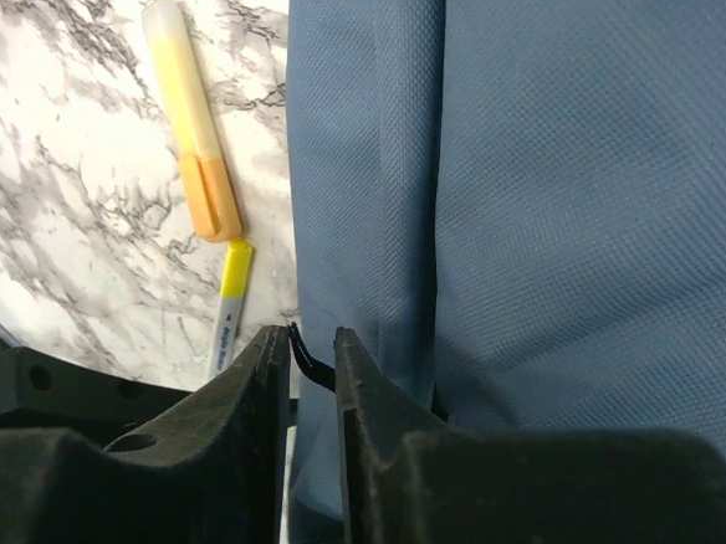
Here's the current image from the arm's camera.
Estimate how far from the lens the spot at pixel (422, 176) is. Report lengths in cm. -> 13.0 cm
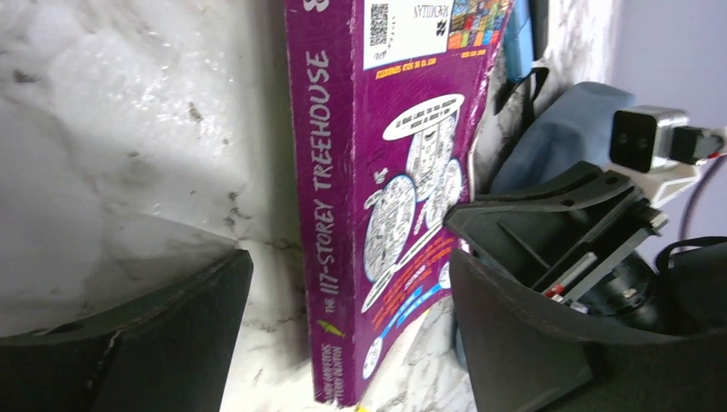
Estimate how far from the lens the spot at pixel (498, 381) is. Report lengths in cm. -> 9.6 cm
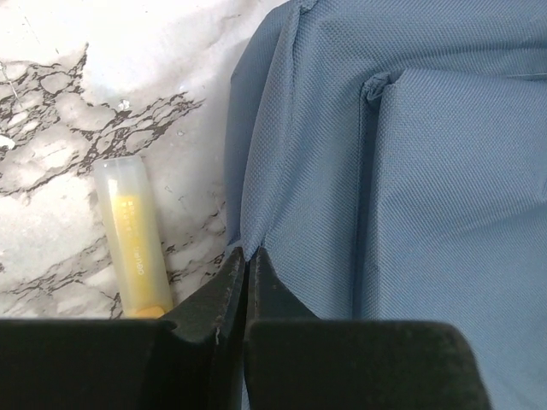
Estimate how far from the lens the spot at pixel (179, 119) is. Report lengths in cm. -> 18.8 cm
